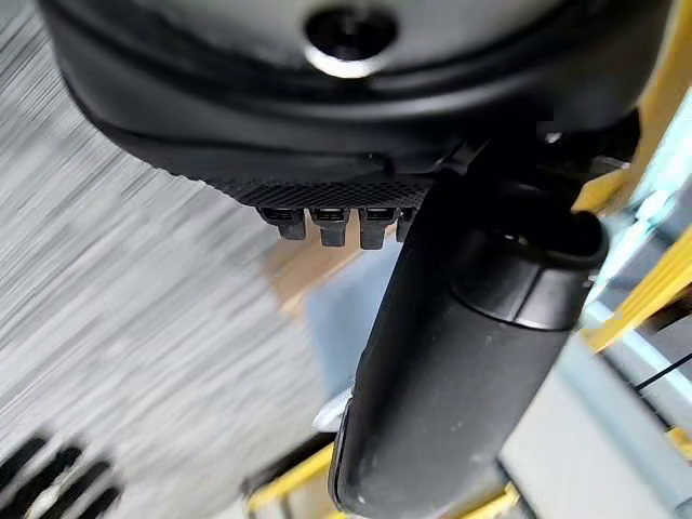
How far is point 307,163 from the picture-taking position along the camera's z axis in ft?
0.20

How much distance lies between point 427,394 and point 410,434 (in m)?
0.01

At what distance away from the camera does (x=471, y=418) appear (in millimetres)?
72

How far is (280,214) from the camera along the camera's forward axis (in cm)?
13.2

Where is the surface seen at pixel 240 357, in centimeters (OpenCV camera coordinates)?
(-48.6, 33.2, 131.4)

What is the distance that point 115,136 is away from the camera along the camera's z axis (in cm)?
6.0

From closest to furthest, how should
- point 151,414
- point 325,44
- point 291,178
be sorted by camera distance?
1. point 325,44
2. point 291,178
3. point 151,414

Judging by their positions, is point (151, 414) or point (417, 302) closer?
point (417, 302)

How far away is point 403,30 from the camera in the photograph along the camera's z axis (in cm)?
4.5

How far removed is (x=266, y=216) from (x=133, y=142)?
74 mm

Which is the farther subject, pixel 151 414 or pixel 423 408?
pixel 151 414

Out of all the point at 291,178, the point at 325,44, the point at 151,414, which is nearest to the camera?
the point at 325,44

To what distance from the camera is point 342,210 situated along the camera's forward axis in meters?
0.14

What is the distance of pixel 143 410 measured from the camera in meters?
1.24

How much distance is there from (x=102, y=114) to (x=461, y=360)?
0.08 m

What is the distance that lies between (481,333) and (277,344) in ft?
4.61

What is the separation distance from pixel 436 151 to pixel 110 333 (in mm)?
1095

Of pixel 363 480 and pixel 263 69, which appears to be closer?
pixel 263 69

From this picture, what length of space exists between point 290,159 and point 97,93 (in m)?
0.03

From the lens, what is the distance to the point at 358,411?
8.4 centimetres

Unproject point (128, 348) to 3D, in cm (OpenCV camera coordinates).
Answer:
(-68.2, 21.6, 95.9)

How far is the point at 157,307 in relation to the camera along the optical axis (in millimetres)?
900

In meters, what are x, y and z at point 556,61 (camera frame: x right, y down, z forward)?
(0.027, -0.030, 0.046)
